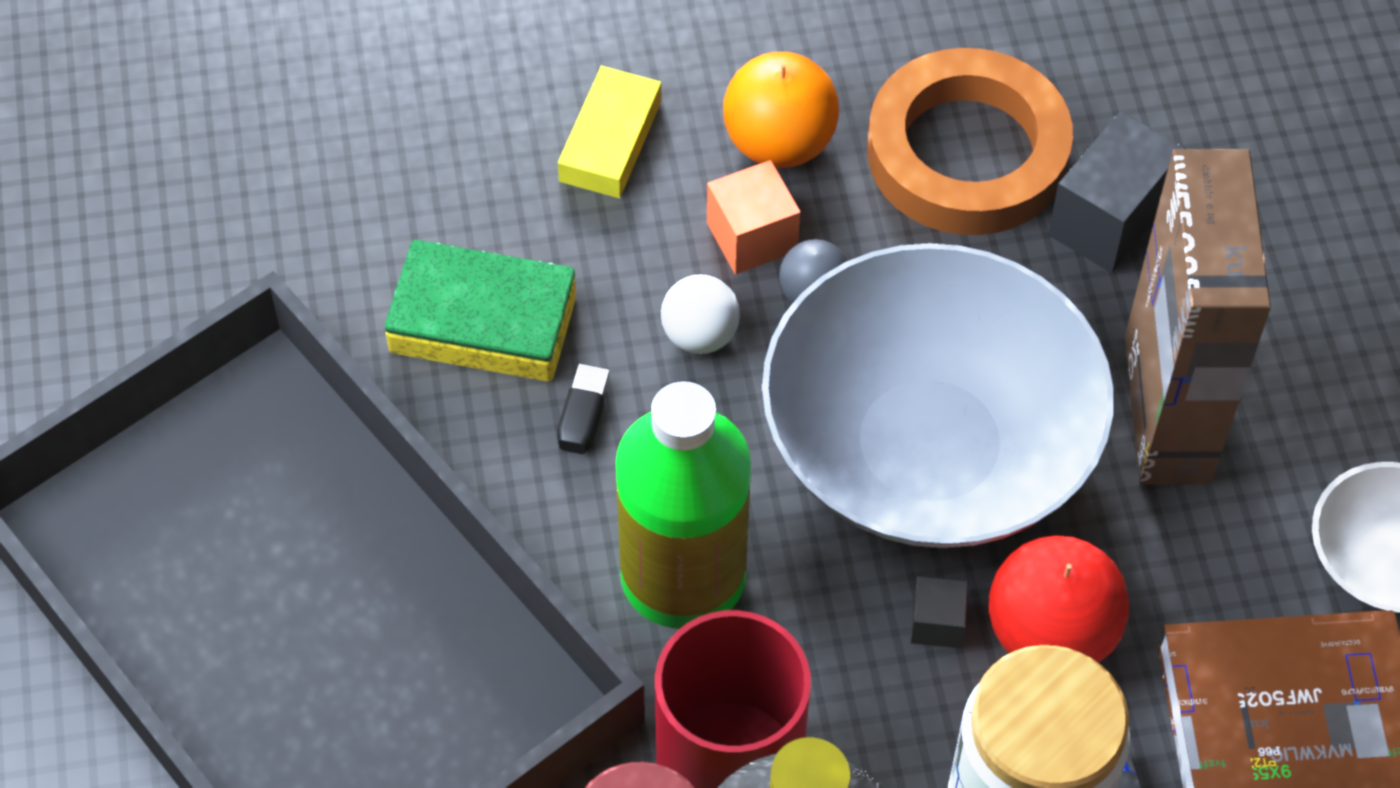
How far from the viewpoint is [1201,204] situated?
1333mm

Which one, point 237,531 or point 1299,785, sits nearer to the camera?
point 1299,785

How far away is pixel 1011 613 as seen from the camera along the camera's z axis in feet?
4.44

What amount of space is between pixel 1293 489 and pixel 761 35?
0.42 metres

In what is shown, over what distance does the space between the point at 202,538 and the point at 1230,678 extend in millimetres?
537

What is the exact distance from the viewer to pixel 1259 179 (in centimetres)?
155.6

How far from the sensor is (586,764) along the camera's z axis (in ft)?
4.47

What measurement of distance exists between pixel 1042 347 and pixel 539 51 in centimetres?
35.9

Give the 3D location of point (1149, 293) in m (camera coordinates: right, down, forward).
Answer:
(0.236, -0.053, 1.419)

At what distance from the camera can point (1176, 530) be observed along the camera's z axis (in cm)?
143.6

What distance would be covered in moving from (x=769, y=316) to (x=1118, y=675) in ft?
0.92

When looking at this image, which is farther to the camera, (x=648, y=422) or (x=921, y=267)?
(x=921, y=267)

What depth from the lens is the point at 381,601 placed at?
140.8cm

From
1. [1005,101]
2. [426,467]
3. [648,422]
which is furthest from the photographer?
[1005,101]

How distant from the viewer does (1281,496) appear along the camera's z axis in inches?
56.97

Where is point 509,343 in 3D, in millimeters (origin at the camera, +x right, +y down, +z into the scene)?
(-103, -27, 1462)

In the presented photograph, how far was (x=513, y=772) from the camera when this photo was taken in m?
1.31
